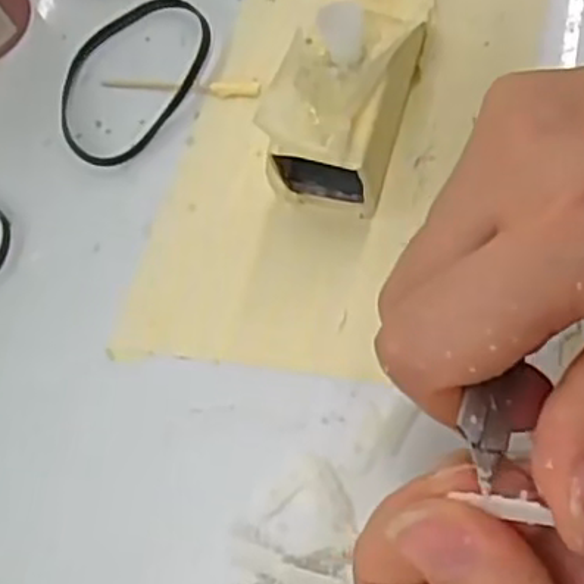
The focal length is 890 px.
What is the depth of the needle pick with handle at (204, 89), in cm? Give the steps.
Edges: (101, 85), (261, 88)
True size ~ 5.7 cm
Size in pixels = sqrt((261 - 101)**2 + (88 - 85)**2) = 160 px
Depth = focal length * true size / size in pixels = 890 * 5.7 / 160 = 31.7 cm
